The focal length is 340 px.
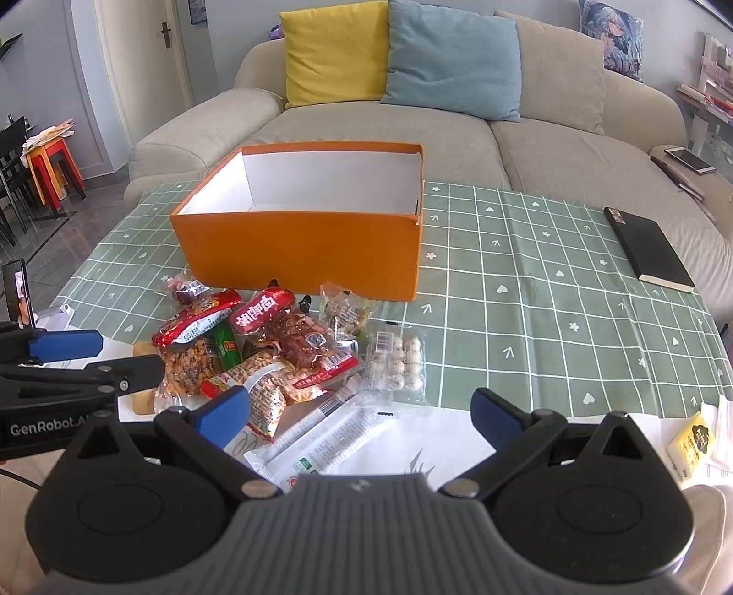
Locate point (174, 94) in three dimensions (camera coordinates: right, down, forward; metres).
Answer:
(-1.570, -1.807, 2.165)

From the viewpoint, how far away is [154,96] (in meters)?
1.946

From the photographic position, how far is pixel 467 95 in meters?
0.865

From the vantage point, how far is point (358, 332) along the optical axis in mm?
345

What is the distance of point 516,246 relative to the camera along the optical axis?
467 millimetres

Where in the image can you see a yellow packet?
(694,440)

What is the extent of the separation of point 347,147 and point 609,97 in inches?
45.61

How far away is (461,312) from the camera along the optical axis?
0.389 metres

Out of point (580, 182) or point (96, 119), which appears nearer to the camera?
point (580, 182)

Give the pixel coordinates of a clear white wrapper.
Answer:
(330, 433)

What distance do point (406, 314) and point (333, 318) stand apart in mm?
97

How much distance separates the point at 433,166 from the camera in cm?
66.6

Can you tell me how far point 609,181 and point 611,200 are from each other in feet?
0.337

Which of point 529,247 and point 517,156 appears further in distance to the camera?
point 517,156

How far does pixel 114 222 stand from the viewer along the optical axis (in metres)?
1.491

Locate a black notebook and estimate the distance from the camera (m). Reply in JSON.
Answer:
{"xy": [648, 254], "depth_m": 0.437}

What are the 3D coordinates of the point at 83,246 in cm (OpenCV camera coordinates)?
(-149.8, -33.6, 138.1)

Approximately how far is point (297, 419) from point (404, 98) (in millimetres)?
1013

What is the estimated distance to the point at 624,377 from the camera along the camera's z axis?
307mm

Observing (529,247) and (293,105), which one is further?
(293,105)
